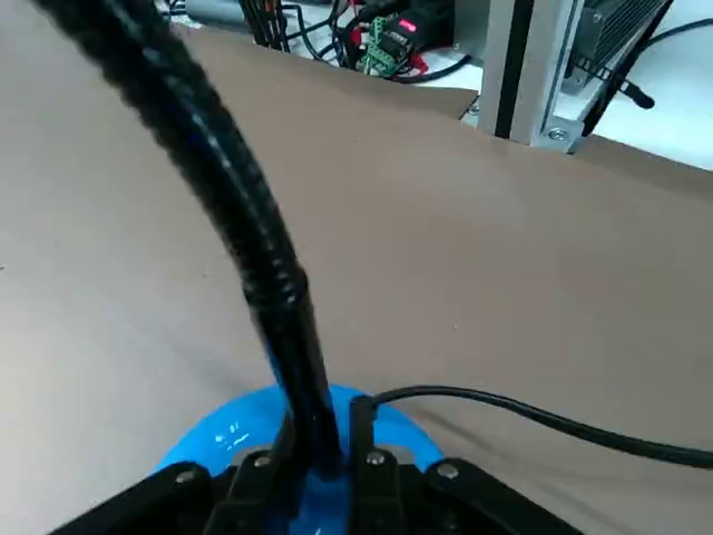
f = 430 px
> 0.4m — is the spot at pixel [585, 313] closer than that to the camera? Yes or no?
yes
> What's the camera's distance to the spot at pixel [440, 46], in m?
0.405m
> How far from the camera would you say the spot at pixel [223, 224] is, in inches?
2.5in
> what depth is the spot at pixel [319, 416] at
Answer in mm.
105mm
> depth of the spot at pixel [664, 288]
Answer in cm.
21.7cm
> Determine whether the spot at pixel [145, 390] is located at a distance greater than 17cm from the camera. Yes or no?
yes
